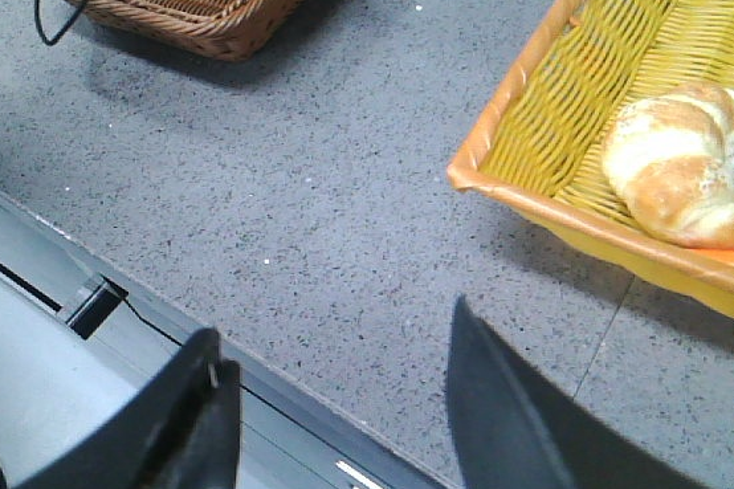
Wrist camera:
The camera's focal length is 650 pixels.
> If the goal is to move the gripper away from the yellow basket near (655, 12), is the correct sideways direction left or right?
Left
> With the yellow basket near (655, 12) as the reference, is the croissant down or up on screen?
Down
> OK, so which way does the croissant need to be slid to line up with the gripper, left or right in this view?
Left
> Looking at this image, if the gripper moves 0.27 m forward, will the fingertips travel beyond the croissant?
Yes
